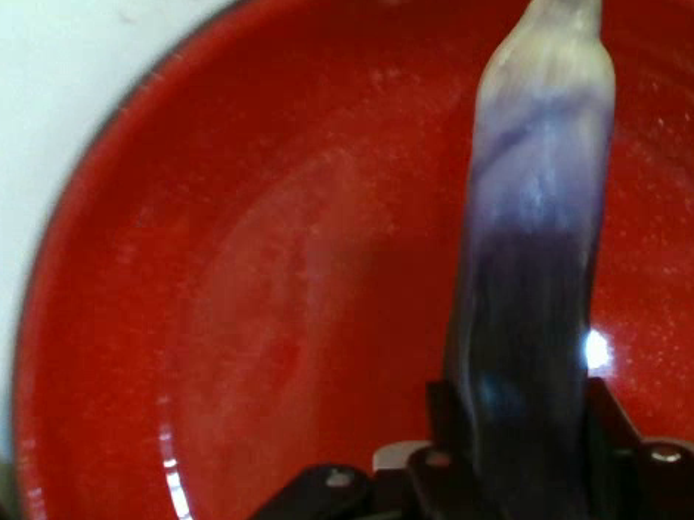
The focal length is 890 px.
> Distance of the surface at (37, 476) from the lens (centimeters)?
24.3 cm.
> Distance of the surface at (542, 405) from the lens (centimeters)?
16.6 cm.
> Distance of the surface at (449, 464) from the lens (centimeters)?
13.2 cm.
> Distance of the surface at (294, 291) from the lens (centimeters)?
26.5 cm.
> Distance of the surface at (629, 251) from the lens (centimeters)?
25.0 cm.
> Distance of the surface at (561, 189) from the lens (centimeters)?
16.1 cm.
